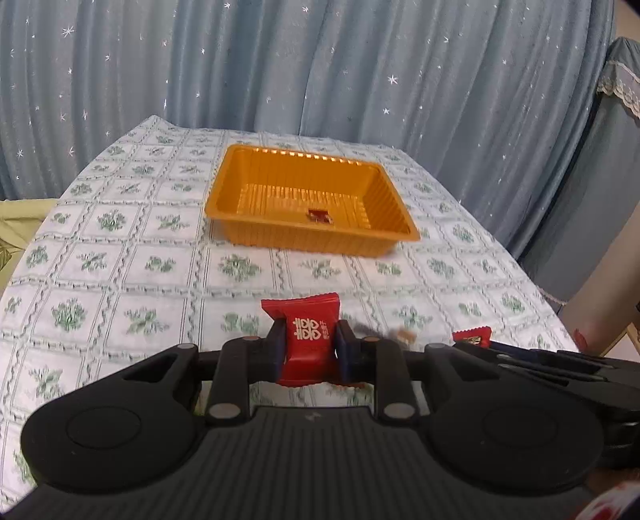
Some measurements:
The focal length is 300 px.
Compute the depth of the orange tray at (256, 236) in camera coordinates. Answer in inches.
Around 14.6 inches.

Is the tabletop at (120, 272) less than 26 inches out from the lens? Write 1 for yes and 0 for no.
1

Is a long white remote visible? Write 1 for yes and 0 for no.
0

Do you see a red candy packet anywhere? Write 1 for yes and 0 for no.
1

